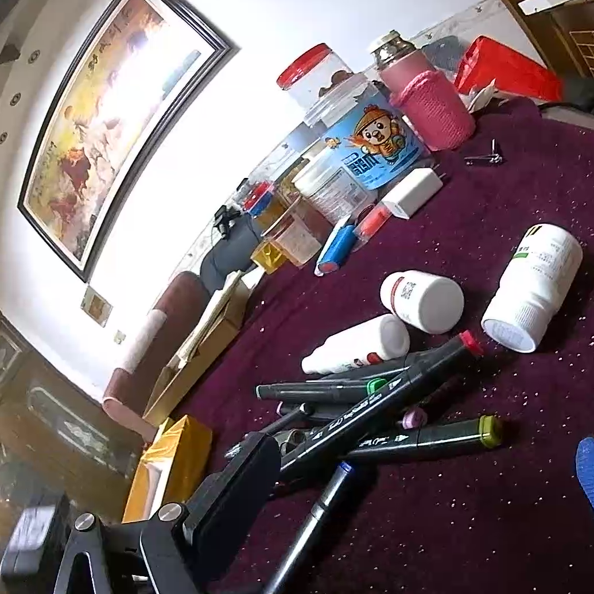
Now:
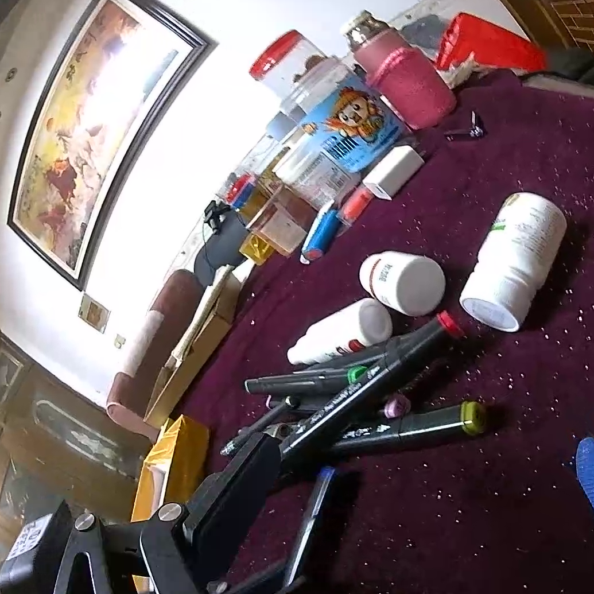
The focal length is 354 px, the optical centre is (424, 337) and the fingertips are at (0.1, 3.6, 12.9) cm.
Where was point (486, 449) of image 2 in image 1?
[501, 461]
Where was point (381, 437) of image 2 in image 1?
[399, 446]
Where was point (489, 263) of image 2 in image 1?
[511, 288]
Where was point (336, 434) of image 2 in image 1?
[353, 442]
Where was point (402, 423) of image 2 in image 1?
[420, 434]
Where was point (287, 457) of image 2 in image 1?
[301, 462]
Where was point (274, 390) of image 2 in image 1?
[287, 397]
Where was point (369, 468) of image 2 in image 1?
[384, 476]
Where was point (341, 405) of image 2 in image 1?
[360, 415]
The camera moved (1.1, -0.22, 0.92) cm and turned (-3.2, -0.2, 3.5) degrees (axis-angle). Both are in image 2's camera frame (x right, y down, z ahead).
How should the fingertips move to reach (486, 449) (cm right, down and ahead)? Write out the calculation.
In image 1: (501, 461)
Lens distortion: small
Without the rotation = (501, 461) rotated by (3.2, 0.2, -3.5) degrees = (508, 434)
Shift in x = 508 - 486 = 22 px
Pixels from centre = 508 - 424 = 84 px
Depth = (focal length * move right - pixels from centre * move ahead) / shift = (354 * 1.1 - 84 * 0.92) / 22 = (389.4 - 77.28) / 22 = 312.12 / 22 = 14.2 cm
Right of the camera: about 2.6 cm
Down from the camera: about 4.7 cm
From the fingertips = (right, down, depth) - fingertips = (2.6, 4.7, 14.2) - (0.1, 3.6, 12.9) = (2.5, 1.1, 1.3) cm
Between the fingers? maybe
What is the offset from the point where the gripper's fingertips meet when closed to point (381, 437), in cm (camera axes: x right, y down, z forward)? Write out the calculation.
In image 1: (399, 446)
Lens distortion: small
Without the rotation = (399, 446) rotated by (3.2, 0.2, -3.5) degrees = (407, 426)
Shift in x = 407 - 381 = 26 px
Pixels from centre = 407 - 424 = -17 px
Depth = (focal length * move right - pixels from centre * move ahead) / shift = (354 * 1.1 - (-17) * 0.92) / 26 = (389.4 - (-15.64)) / 26 = 405.04 / 26 = 15.6 cm
Right of the camera = (x - centre x) * depth / focal length = (381 - 424) * 15.6 / 354 = -1.9 cm
Down from the camera = (y - centre y) * depth / focal length = (437 - 337) * 15.6 / 354 = 4.4 cm
From the fingertips = (right, down, depth) - fingertips = (-1.9, 4.4, 15.6) - (0.1, 3.6, 12.9) = (-2.0, 0.8, 2.7) cm
Between the fingers? no
